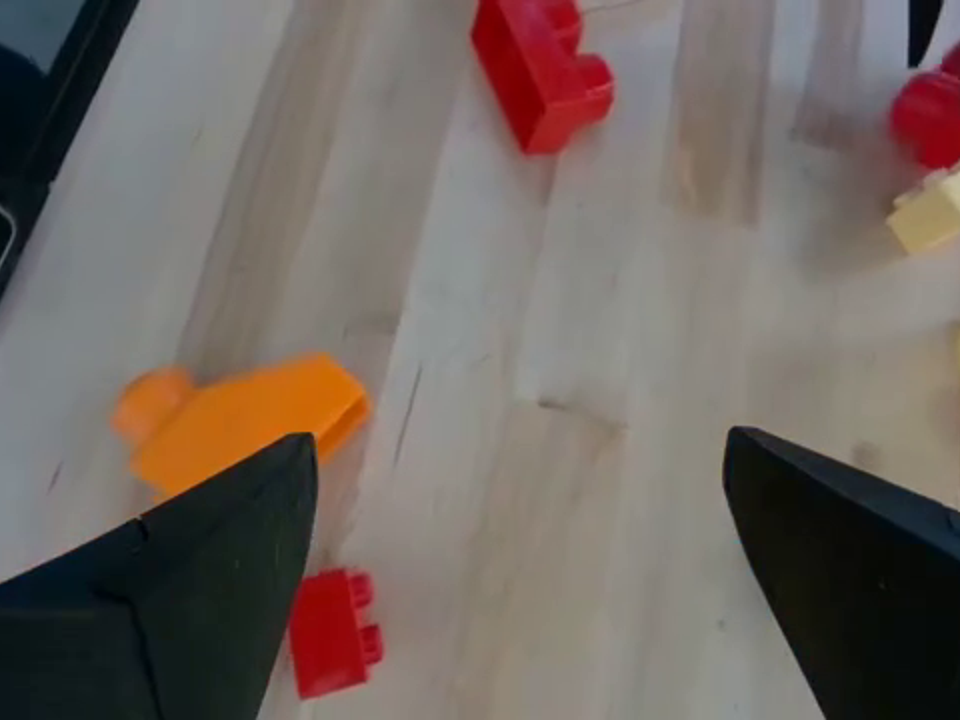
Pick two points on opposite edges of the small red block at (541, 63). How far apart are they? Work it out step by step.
Physical span ≈ 3.8 cm
Opposite edges: (495, 87), (579, 45)
Apparent span = sqrt((579 - 495)^2 + (87 - 45)^2) = 94 px
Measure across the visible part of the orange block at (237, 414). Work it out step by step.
Physical span ≈ 7.3 cm
Opposite edges: (131, 440), (360, 386)
Apparent span = sqrt((360 - 131)^2 + (440 - 386)^2) = 235 px
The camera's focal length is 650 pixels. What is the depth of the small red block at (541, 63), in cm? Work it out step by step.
Distance from the camera = focal length * physical span / apparent span = 650 * 3.8 / 94 = 26.3 cm
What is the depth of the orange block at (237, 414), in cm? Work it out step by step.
Distance from the camera = focal length * physical span / apparent span = 650 * 7.3 / 235 = 20.2 cm
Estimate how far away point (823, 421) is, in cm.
24.8
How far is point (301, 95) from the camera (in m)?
0.269
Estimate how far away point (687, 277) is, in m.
0.260
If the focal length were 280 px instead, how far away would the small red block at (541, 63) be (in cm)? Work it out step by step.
Distance from the camera = focal length * physical span / apparent span = 280 * 3.8 / 94 = 11.3 cm
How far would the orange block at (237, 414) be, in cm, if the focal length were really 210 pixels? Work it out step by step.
Distance from the camera = focal length * physical span / apparent span = 210 * 7.3 / 235 = 6.5 cm
